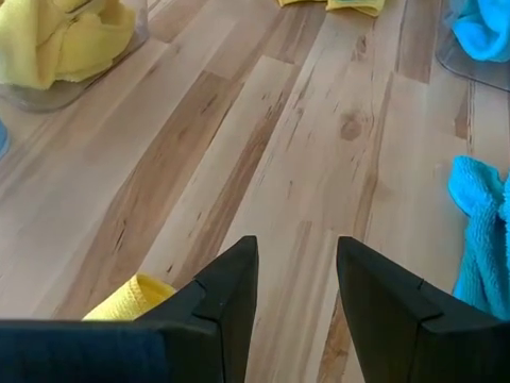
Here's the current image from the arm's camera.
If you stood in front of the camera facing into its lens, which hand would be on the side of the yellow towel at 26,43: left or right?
right
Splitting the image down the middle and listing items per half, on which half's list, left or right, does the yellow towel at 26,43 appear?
left
